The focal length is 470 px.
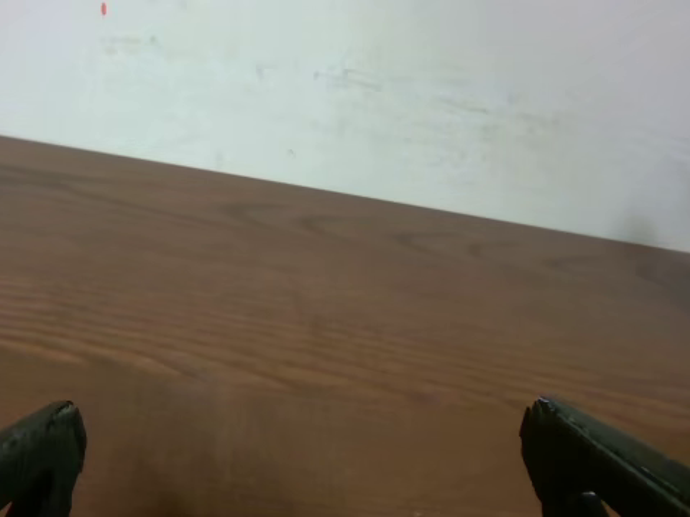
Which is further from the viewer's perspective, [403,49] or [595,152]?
[595,152]

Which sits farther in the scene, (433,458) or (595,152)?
(595,152)

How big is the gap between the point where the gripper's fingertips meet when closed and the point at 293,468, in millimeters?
195

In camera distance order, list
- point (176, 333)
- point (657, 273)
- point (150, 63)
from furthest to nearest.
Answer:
point (657, 273)
point (150, 63)
point (176, 333)

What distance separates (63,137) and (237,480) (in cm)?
48.8

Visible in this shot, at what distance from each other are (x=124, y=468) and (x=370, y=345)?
199 millimetres

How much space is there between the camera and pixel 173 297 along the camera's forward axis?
0.364 m

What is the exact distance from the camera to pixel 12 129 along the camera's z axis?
1.738 ft

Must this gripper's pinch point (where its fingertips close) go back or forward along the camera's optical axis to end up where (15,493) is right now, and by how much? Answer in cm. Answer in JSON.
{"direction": "back", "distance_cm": 2.5}

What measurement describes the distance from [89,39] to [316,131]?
0.898 feet

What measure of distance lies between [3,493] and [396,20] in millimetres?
551

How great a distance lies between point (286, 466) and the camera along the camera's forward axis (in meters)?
0.268

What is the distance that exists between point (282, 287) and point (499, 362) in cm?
19.4

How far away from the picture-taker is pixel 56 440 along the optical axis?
0.080 metres

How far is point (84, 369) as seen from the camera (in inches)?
11.21

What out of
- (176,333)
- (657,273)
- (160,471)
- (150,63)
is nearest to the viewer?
(160,471)

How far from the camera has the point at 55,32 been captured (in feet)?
1.583

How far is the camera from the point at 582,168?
2.081ft

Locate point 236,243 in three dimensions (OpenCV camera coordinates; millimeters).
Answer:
(-108, -15, 455)

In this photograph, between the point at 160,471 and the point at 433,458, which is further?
the point at 433,458

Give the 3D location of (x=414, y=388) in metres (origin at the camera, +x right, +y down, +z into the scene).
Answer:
(0.050, 0.096, 0.349)

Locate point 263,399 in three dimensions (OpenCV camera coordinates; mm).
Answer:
(-54, 93, 303)

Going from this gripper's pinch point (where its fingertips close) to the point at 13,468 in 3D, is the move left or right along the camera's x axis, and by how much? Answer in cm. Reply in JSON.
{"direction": "left", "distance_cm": 4.3}

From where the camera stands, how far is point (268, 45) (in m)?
0.515

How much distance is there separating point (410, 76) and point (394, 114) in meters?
0.045

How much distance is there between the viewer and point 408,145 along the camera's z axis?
0.594 meters

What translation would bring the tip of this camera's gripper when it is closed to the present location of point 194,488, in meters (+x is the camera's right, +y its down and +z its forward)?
(-0.071, 0.089, 0.147)
